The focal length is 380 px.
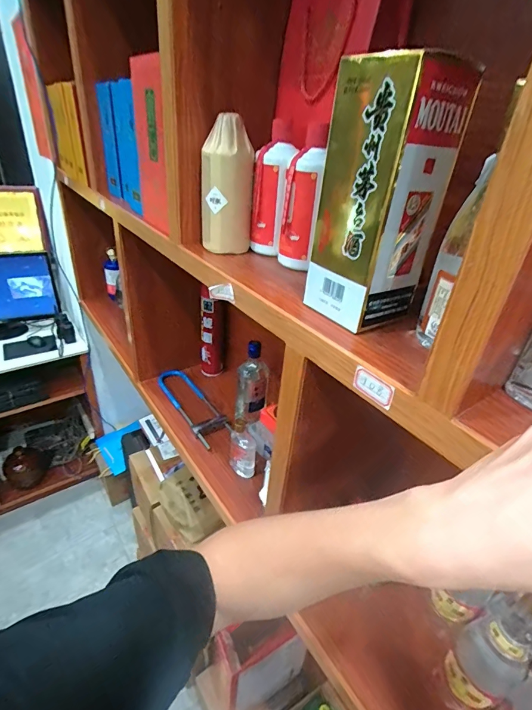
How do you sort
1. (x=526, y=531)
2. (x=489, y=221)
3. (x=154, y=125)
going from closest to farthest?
(x=526, y=531) < (x=489, y=221) < (x=154, y=125)

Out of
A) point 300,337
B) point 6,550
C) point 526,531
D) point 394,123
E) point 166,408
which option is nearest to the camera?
point 526,531

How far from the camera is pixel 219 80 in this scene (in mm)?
532

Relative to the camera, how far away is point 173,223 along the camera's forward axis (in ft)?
2.004

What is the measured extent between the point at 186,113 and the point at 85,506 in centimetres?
192.3

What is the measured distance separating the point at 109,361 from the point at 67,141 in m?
0.906

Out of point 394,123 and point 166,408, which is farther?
point 166,408

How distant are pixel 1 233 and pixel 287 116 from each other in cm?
165.0

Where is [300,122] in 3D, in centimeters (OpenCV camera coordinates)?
(4.9, -33.0, 53.3)

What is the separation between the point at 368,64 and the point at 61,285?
5.997 ft

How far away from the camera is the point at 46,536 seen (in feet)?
5.902

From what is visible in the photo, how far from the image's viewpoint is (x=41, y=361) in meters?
1.574

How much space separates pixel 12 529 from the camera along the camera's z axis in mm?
1768

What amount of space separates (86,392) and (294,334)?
5.257ft

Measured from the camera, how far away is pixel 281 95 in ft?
1.841

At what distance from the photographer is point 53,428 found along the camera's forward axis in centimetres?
216.7

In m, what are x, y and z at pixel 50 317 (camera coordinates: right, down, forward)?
(-0.993, -0.172, 1.729)

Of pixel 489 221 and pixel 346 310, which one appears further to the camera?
pixel 346 310

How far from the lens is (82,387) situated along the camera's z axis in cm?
172.4

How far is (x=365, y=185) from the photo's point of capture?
33.9cm

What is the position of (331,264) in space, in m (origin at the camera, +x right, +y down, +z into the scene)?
(0.069, -0.096, 0.397)

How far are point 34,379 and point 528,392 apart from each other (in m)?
1.740

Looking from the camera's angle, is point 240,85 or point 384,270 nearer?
point 384,270
